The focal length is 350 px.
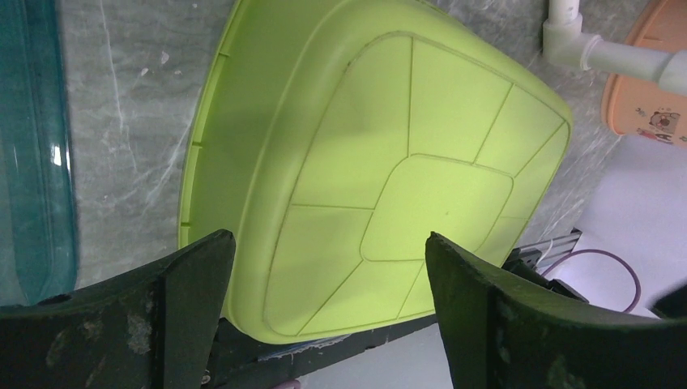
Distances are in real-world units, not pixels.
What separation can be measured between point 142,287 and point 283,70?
0.125m

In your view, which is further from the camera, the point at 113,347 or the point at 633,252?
the point at 633,252

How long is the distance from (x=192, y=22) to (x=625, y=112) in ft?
1.934

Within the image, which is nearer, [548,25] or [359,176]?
[359,176]

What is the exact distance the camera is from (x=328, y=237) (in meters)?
0.217

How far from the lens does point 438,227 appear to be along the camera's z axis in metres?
0.282

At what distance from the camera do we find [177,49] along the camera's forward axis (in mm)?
195

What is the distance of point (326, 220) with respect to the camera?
209 millimetres

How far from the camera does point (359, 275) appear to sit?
0.253 metres

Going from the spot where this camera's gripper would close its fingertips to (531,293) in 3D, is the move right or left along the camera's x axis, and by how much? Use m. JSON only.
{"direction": "right", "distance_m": 0.051}

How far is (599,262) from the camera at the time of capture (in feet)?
2.483

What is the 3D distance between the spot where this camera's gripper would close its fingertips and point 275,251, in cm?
6.0

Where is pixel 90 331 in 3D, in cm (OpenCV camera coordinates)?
(-4.8, 2.5, 6.5)

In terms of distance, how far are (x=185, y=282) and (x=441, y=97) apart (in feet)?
0.579

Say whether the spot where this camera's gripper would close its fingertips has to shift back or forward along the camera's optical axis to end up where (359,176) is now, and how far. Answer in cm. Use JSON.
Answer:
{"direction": "forward", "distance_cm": 5.8}

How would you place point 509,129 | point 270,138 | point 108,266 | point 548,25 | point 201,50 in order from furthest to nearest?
point 548,25 > point 509,129 > point 108,266 > point 201,50 > point 270,138

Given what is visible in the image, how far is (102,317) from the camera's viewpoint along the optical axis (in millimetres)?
68

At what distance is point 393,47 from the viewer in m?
0.177

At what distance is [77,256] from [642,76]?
0.470 meters

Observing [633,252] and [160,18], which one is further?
[633,252]

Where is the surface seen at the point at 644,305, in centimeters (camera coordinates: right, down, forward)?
(60.8, 22.0, 69.6)

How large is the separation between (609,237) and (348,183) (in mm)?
779

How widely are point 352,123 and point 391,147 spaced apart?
0.036m

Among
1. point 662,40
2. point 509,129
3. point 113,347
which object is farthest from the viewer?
point 662,40

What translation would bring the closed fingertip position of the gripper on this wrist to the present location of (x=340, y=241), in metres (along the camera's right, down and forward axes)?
(0.005, 0.012, 0.076)

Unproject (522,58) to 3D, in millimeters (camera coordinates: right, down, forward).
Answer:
(191, -147, 368)

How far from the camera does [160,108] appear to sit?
0.669 ft
